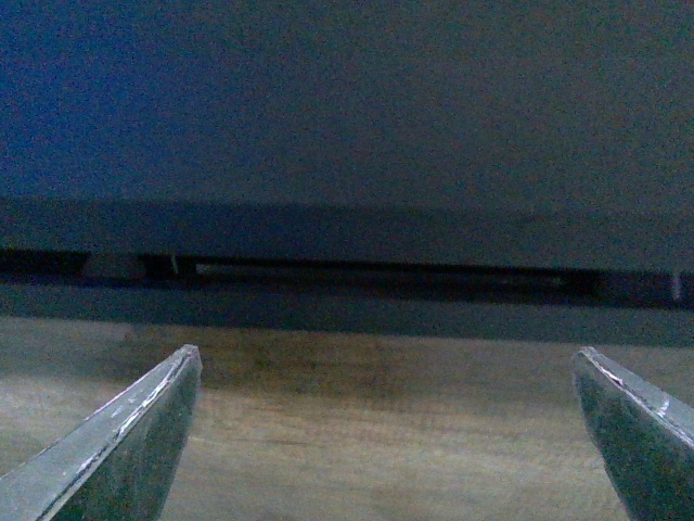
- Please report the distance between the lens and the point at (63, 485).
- roughly 0.06 m
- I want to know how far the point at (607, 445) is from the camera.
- roughly 0.09 m
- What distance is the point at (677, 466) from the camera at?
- roughly 0.07 m
